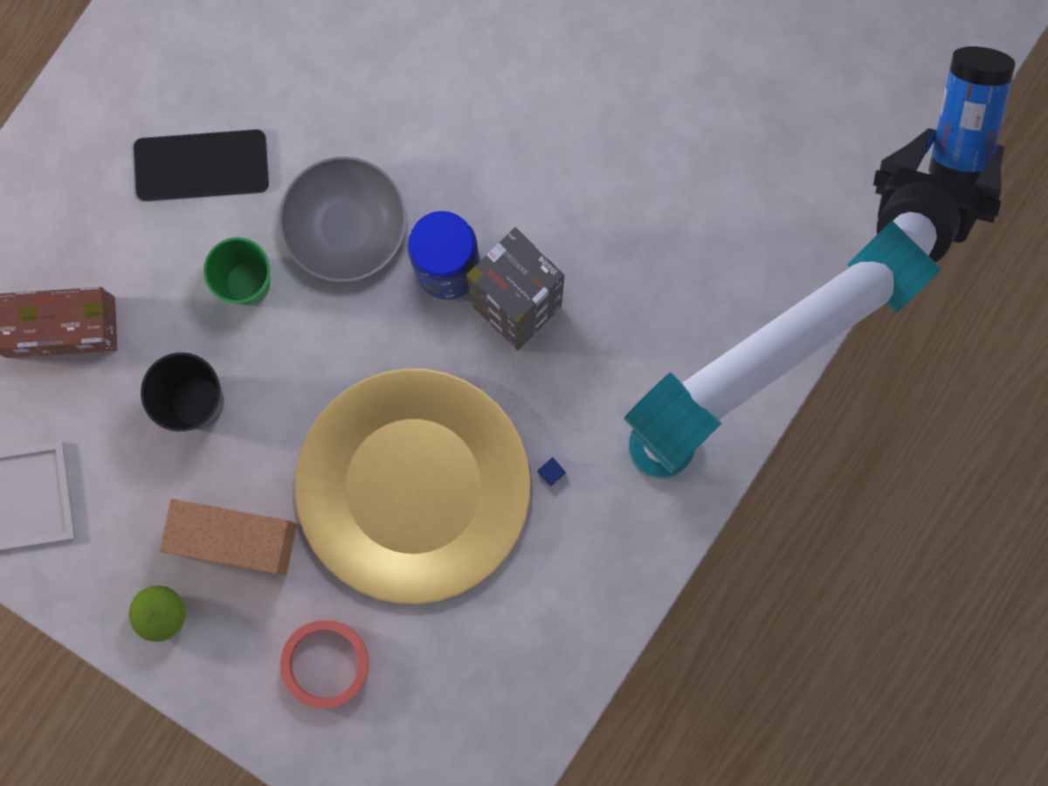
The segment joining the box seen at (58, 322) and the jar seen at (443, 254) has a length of 44 cm.
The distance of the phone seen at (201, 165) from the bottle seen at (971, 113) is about 87 cm.
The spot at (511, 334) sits 208 cm from the camera.
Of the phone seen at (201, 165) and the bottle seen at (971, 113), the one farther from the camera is the phone.
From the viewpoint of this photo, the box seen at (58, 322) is 211 cm away.
